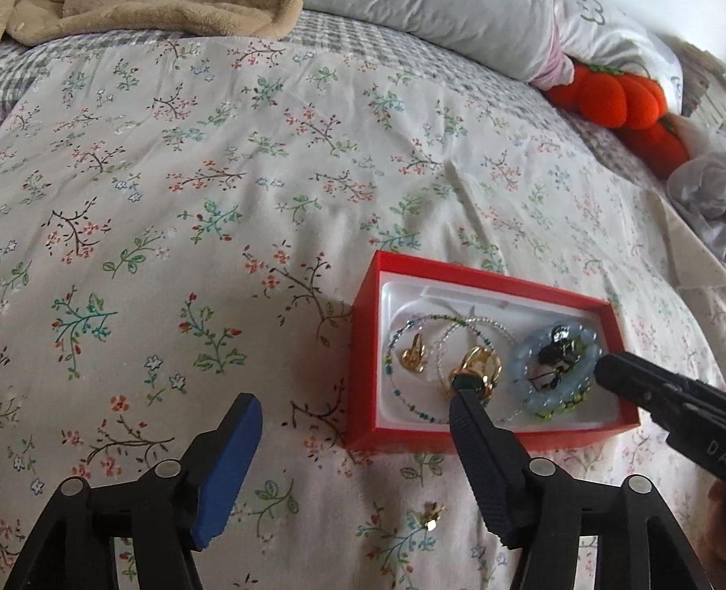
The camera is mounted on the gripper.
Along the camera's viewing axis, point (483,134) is 377 millimeters out.
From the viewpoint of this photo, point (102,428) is 132 millimeters away.
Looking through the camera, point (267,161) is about 280 millimeters away.
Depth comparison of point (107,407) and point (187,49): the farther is point (187,49).
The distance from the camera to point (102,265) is 176 millimeters.
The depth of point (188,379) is 164 millimeters.
